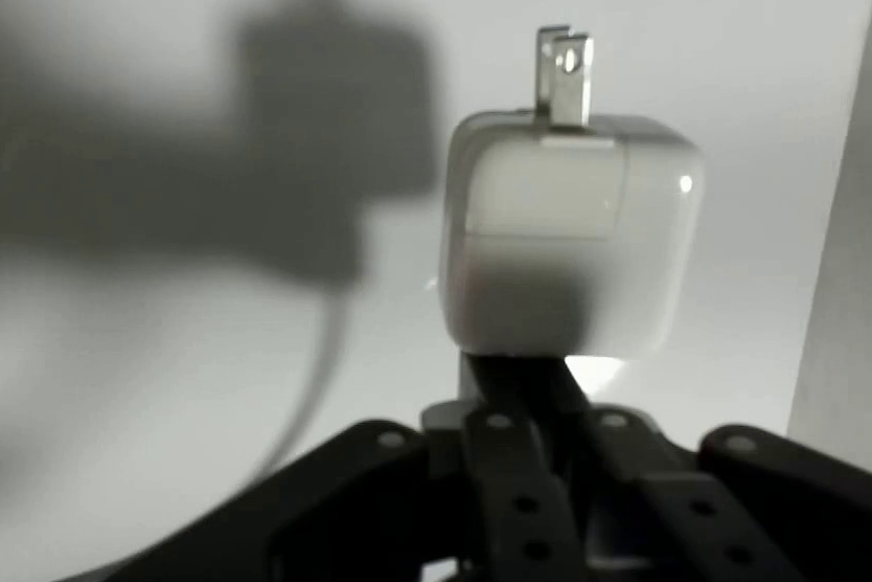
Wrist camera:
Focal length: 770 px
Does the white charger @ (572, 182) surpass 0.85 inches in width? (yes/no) Yes
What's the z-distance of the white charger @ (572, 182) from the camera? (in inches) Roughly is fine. About 5 inches
